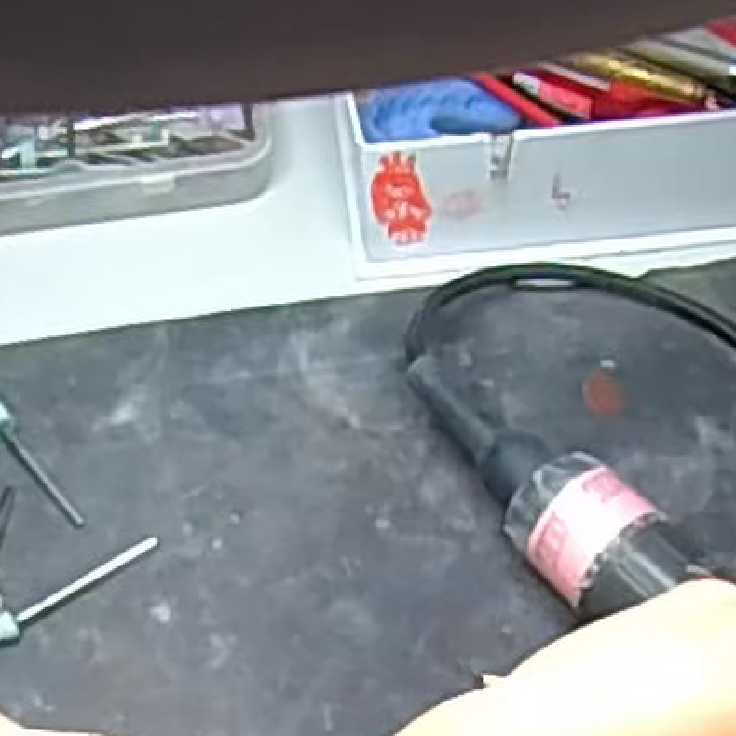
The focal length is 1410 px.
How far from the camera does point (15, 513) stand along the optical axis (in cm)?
34.4

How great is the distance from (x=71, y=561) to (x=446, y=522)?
0.088 m

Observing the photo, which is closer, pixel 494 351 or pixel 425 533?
pixel 425 533

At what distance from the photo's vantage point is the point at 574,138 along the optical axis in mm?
379

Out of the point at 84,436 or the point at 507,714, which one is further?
the point at 84,436

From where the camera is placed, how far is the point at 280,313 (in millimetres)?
386

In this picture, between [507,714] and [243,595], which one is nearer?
[507,714]

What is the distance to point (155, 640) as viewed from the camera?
31.8cm

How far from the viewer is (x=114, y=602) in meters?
0.325

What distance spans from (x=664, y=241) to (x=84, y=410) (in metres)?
0.170

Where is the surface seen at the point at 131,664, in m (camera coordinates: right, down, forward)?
(-0.052, 0.065, 0.314)

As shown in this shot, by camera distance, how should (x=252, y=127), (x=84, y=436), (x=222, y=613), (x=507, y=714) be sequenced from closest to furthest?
(x=507, y=714) → (x=222, y=613) → (x=84, y=436) → (x=252, y=127)

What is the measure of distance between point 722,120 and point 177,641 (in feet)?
0.656

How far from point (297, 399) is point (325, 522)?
0.041m

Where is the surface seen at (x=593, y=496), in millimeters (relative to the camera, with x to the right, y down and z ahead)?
(49, 28, 304)

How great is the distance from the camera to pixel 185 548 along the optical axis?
1.096ft

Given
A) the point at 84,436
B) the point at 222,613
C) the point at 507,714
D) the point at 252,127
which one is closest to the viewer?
the point at 507,714

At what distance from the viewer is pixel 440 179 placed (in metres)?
0.379

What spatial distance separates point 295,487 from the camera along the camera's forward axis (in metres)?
0.346

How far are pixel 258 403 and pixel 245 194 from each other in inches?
3.57

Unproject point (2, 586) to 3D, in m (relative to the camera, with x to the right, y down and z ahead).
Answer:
(-0.084, 0.050, 0.328)

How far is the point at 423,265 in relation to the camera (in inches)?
15.70

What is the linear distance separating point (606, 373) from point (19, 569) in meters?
0.154
